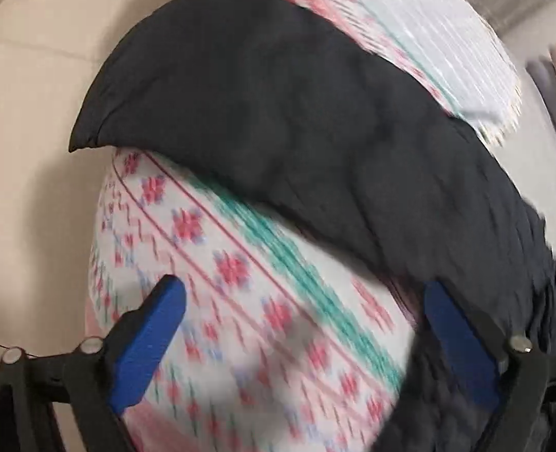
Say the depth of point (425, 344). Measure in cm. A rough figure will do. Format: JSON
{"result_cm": 16}

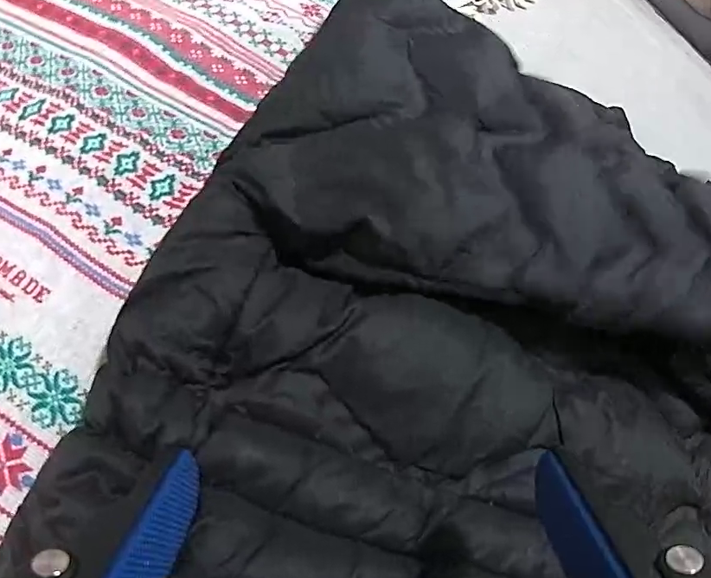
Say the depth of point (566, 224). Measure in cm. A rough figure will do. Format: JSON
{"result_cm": 18}

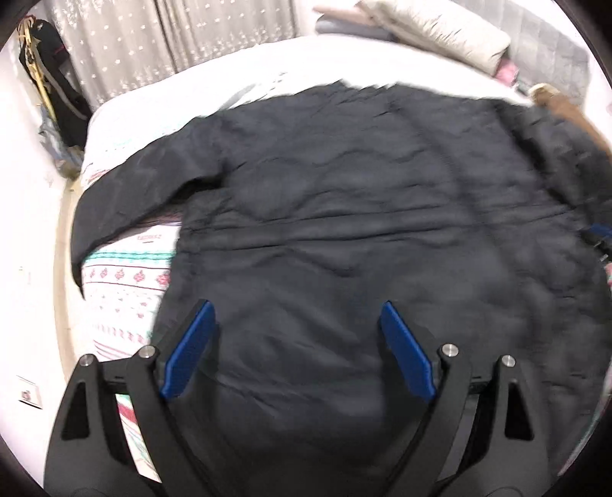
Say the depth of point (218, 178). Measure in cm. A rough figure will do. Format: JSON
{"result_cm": 23}

